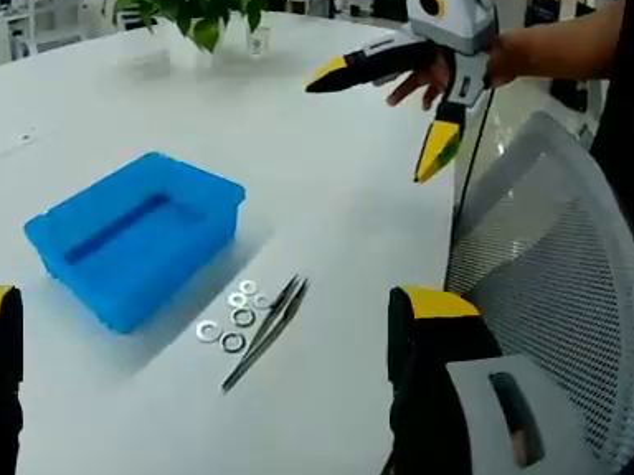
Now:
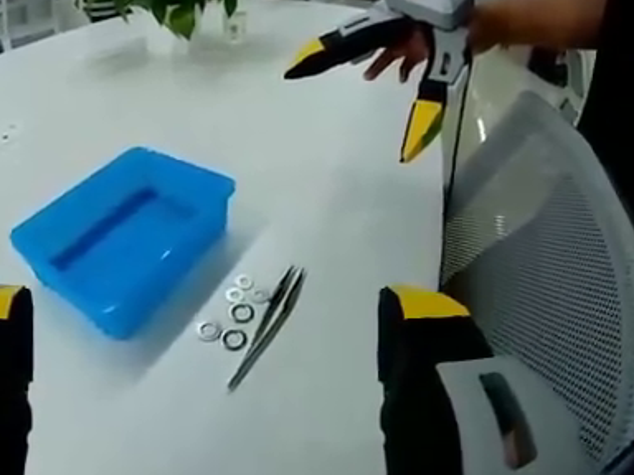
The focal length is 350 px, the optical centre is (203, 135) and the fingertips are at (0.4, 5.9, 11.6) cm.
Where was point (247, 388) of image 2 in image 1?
[242, 391]
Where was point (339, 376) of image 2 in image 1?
[338, 384]
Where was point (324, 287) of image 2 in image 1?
[327, 296]
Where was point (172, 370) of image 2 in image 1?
[171, 368]
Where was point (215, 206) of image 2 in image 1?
[225, 213]
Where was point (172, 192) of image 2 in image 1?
[184, 197]
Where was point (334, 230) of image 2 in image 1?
[341, 242]
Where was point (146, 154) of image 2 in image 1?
[162, 159]
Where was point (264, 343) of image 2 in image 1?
[263, 348]
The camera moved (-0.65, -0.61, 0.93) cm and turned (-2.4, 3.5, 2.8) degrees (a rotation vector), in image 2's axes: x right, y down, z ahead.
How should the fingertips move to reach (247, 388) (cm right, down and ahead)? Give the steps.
Same point in image 1: (242, 391)
Lens distortion: noticeable, but triangulation still works here
Corrected for the turn = (242, 391) rotated by (2.4, -3.5, -2.8) degrees = (231, 366)
Shift in y = 366 - 388 = -22 px
Pixels from centre = 366 - 135 = 231 px
Depth = (focal length * move down - pixels from centre * move ahead) / shift = (350 * (-0.61) - 231 * 0.93) / (-22) = (-213.5 - 214.83) / (-22) = -428.33 / (-22) = 19.5 cm
Right of the camera ~ 3.0 cm
Down from the camera ~ 17.7 cm
From the fingertips = (right, down, depth) - fingertips = (3.0, 17.7, 19.5) - (0.4, 5.9, 11.6) = (2.6, 11.8, 7.9) cm
If I closed now, would that point be between the fingertips? no
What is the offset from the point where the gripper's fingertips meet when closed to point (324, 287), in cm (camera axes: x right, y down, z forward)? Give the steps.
Same point in image 1: (327, 296)
Lens distortion: too large to triangulate
Estimated depth ~ 25.7 cm
Right of the camera ~ 10.0 cm
Down from the camera ~ 12.6 cm
From the fingertips = (right, down, depth) - fingertips = (10.0, 12.6, 25.7) - (0.4, 5.9, 11.6) = (9.6, 6.7, 14.1) cm
If I closed now, would that point be between the fingertips? no
